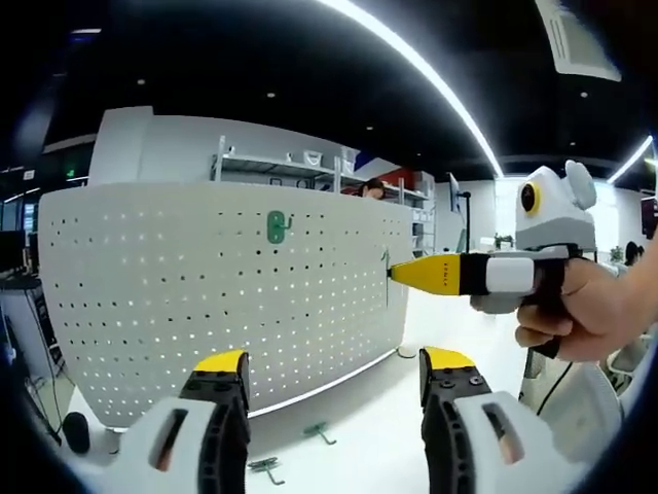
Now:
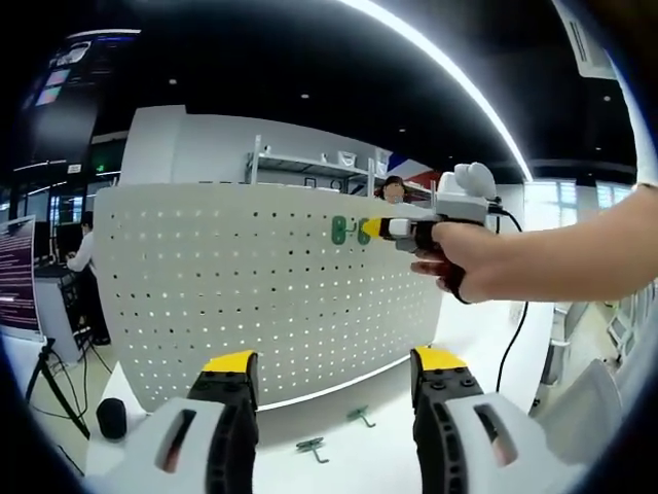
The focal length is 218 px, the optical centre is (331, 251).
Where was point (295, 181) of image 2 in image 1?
[260, 182]
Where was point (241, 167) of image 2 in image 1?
[206, 169]
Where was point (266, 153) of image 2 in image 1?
[231, 154]
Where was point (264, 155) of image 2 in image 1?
[228, 156]
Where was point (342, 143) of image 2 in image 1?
[308, 142]
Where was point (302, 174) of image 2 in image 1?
[267, 174]
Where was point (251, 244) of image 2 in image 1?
[178, 247]
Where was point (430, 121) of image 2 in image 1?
[398, 119]
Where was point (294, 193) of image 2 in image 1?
[224, 188]
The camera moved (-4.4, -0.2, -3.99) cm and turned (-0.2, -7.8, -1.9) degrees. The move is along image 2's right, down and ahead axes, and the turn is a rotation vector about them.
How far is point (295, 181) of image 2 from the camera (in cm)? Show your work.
In image 1: (260, 182)
Lens distortion: small
With the camera's turn undone = (260, 182) rotated by (0.2, 7.8, 1.9) degrees = (294, 182)
Shift in x = 294 - 295 = -1 px, too small to triangulate
Depth ≈ 287.8 cm
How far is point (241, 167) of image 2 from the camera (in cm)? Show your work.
In image 1: (206, 169)
Lens distortion: too large to triangulate
Depth ≈ 249.6 cm
